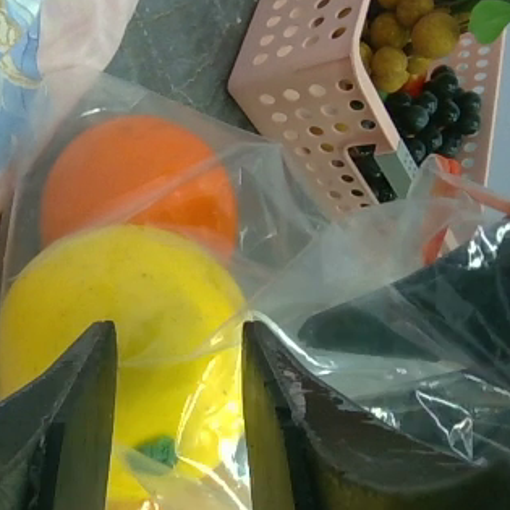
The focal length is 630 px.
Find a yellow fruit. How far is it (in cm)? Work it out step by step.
Location: (433, 36)
Endpoints: (412, 34), (459, 34)
Size in the image = 459 - 412 = 47 px
Physical size ≈ 2.7 cm
Distance = focal length · physical size / size in the image = 630 · 2.7 / 47 = 36.2 cm
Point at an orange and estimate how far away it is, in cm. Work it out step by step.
Location: (135, 169)
Endpoints: (49, 177), (231, 187)
Size in the image = √((231 - 49)² + (187 - 177)²) = 182 px
Physical size ≈ 7.2 cm
Distance = focal length · physical size / size in the image = 630 · 7.2 / 182 = 24.9 cm
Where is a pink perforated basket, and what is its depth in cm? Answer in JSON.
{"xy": [300, 81], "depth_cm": 32.4}
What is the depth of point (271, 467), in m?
0.095
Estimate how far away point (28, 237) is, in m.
0.237
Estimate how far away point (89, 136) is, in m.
0.248
